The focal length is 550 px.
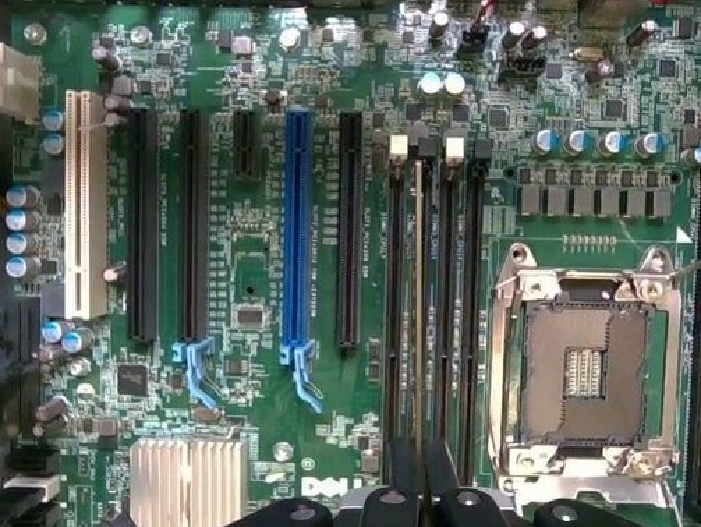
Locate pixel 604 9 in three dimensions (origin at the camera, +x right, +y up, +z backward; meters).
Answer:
(0.093, 0.094, -0.194)

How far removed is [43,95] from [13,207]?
0.046 metres

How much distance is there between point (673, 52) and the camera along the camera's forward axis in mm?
210

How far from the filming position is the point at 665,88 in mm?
211

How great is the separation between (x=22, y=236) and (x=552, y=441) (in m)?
0.225

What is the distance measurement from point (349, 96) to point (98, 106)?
9.6 cm

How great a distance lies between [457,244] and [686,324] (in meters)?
0.099

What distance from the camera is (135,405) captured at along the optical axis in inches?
9.03

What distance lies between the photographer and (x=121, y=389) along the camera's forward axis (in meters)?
0.228

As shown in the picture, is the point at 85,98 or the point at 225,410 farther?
the point at 225,410

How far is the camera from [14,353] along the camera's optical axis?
212 mm

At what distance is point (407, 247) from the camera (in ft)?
0.717

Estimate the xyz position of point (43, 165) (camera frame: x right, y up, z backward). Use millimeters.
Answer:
(-122, 39, -223)

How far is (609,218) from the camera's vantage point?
215 millimetres

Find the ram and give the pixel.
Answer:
(418, 269)

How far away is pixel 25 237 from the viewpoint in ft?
0.714
